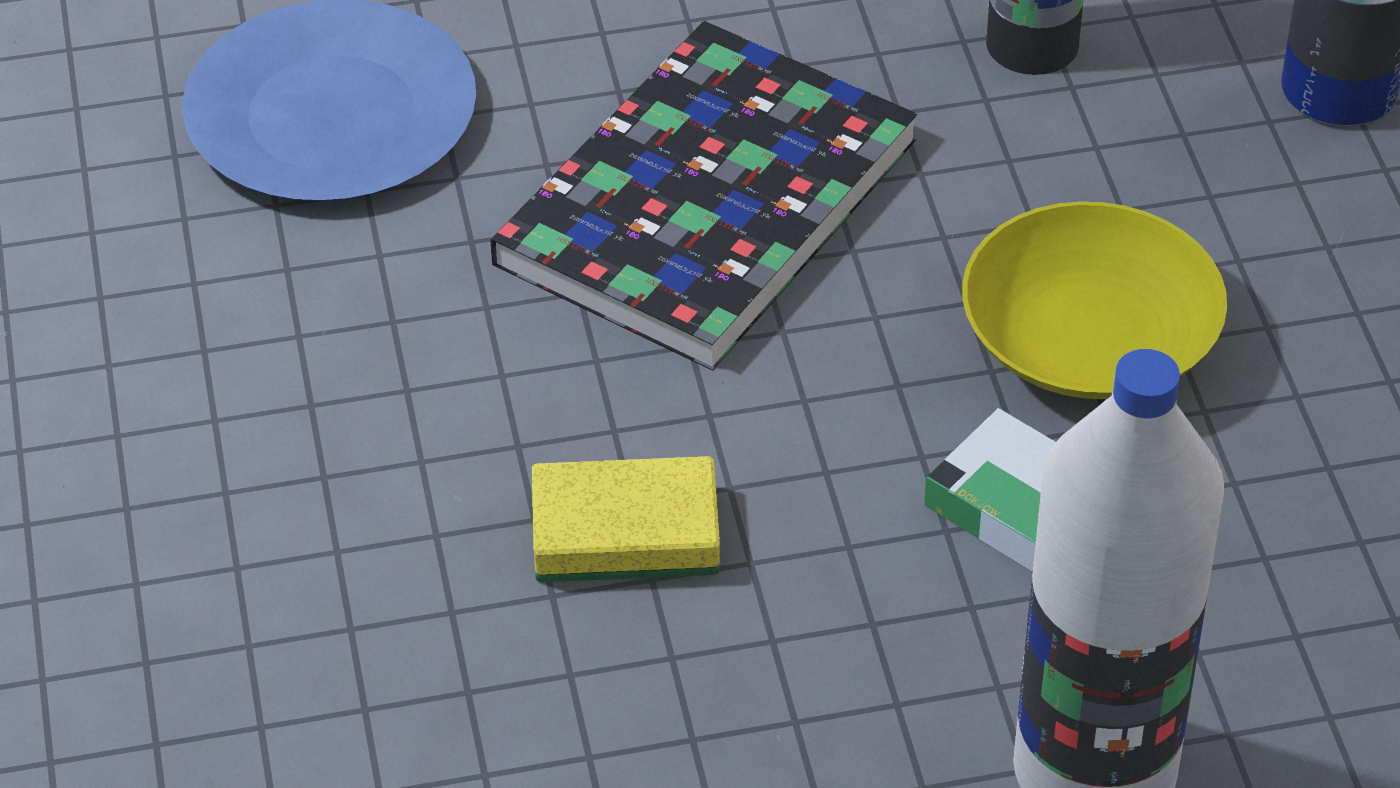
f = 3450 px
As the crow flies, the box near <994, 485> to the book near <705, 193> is 0.29 m.
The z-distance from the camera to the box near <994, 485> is 1.95 m.
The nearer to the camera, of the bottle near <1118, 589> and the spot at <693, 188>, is the bottle near <1118, 589>.
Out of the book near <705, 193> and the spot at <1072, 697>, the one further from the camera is the book near <705, 193>.
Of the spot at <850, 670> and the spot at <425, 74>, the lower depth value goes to the spot at <850, 670>.
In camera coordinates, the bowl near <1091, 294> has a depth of 2.08 m.
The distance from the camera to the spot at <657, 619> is 1.92 m.
